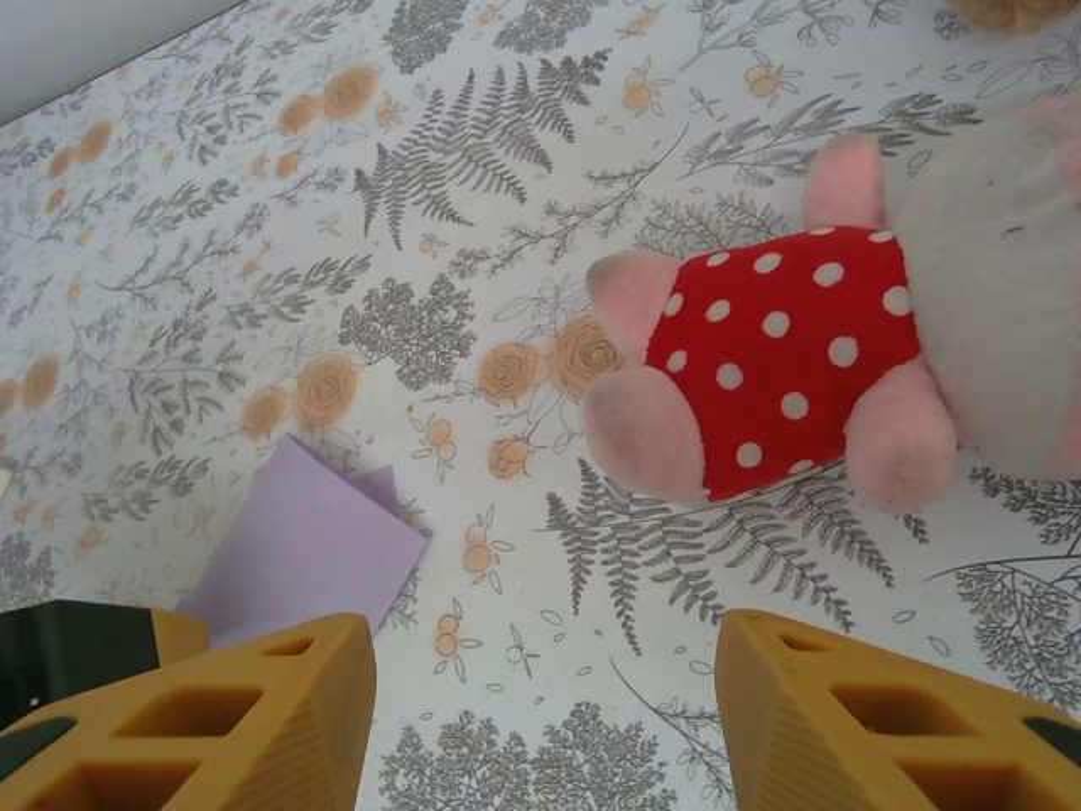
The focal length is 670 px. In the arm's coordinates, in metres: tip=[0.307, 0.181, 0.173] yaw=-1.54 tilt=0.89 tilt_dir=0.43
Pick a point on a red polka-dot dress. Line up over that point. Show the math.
Red polka-dot dress: at (777, 355)
Going straight down, the gripper lands at: (746, 639)
Offset right in the picture ≈ 0.027 m
Offset up in the picture ≈ 0.076 m
Picture right, in the arm's axes = (cos(yaw), sin(yaw)) = (cos(-1.54), sin(-1.54)) = (0.031, -1.000)
Picture up, in the arm's axes = (-sin(yaw), cos(yaw)) = (1.000, 0.031)
Move = offset right × picture right + offset up × picture up = 0.027 × (0.031, -1.000) + 0.076 × (1.000, 0.031) = (0.077, -0.025) m
Goal = tip + move = (0.307, 0.181) + (0.077, -0.025) = (0.384, 0.156) m
Length of the move = √(0.077² + (-0.025)²) = 0.081 m
Lined up already (within 0.02 m)? 0.081 ≥ 0.02, so no
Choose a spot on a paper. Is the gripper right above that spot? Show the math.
Paper: at (313, 541)
Going straight down, the gripper lands at: (746, 639)
Offset right in the picture ≈ -0.198 m
Offset up in the picture ≈ 0.046 m
Picture right, in the arm's axes = (cos(yaw), sin(yaw)) = (cos(-1.54), sin(-1.54)) = (0.031, -1.000)
Picture up, in the arm's axes = (-sin(yaw), cos(yaw)) = (1.000, 0.031)
Move = offset right × picture right + offset up × picture up = -0.198 × (0.031, -1.000) + 0.046 × (1.000, 0.031) = (0.040, 0.199) m
Goal = tip + move = (0.307, 0.181) + (0.040, 0.199) = (0.347, 0.380) m
Length of the move = √(0.040² + 0.199²) = 0.203 m
Lined up (within 0.02 m)? 0.203 ≥ 0.02, so no
